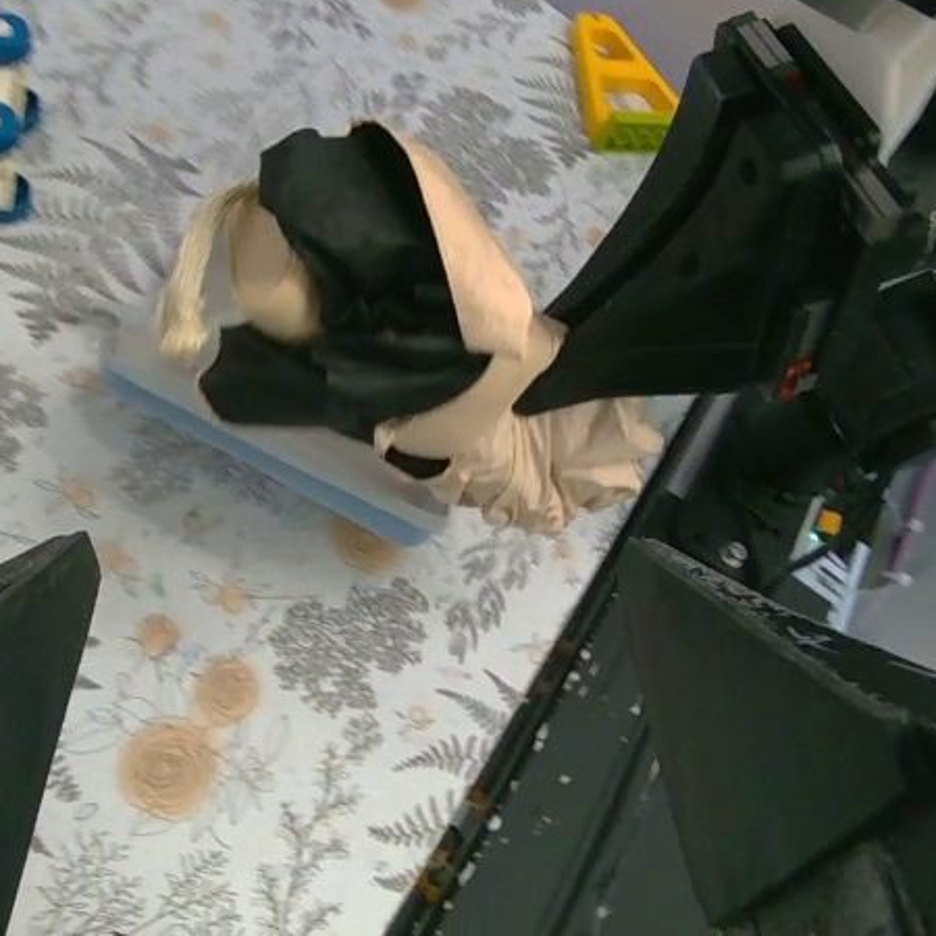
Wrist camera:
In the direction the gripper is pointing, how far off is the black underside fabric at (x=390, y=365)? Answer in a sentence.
The approach-axis offset between the TCP and the black underside fabric at (x=390, y=365) is 92 millimetres.

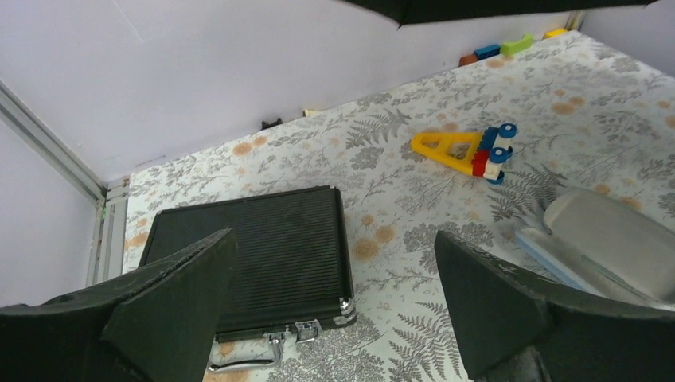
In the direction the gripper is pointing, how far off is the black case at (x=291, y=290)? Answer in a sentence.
The approach-axis offset between the TCP and the black case at (x=291, y=290) is 99 millimetres.

